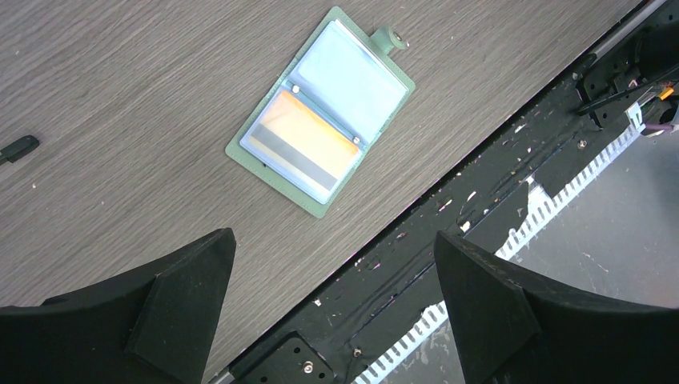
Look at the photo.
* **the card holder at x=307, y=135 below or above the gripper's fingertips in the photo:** above
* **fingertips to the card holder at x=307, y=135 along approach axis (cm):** 15.2
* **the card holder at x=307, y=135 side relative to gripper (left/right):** left
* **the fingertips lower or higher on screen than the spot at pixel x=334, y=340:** higher
